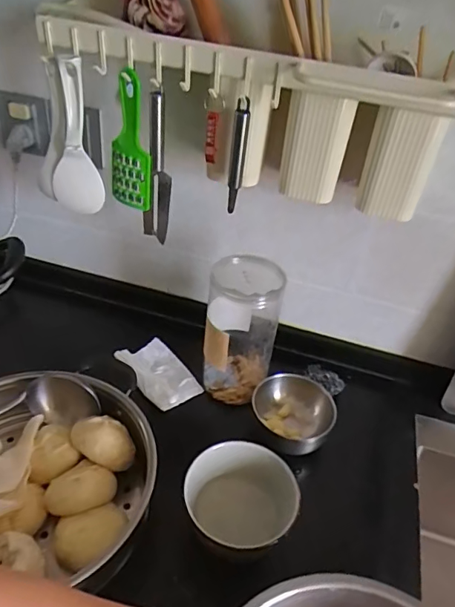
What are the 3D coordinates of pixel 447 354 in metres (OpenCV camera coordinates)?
(0.337, 0.078, 0.733)

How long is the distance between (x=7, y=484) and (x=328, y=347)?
1.635 feet

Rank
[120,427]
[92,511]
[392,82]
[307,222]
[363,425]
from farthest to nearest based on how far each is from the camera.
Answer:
[363,425] > [307,222] > [120,427] > [92,511] > [392,82]

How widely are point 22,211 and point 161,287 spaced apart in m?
0.27

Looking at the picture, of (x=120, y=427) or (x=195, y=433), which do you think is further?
(x=195, y=433)

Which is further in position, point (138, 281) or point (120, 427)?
point (138, 281)

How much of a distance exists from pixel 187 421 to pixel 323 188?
0.37 metres

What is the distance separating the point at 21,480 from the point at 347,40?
59.3cm

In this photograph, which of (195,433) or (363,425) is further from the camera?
(363,425)

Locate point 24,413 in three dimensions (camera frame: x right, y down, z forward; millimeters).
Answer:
(-271, 147, 637)

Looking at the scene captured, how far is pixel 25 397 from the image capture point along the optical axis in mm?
589

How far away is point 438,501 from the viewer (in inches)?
28.00

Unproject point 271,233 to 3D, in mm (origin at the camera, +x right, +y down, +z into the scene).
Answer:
(62, -99, 673)

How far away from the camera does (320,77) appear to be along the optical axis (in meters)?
0.46

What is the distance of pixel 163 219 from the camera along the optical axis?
2.186ft

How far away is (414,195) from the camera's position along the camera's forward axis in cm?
55.9

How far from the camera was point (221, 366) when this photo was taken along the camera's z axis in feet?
2.16

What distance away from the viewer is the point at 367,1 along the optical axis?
487 mm

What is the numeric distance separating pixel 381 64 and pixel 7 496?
0.59m

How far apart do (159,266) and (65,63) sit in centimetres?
34.5

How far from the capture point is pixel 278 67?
19.63 inches

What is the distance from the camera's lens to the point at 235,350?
2.482 ft

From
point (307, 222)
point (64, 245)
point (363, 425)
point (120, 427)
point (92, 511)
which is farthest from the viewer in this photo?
point (64, 245)
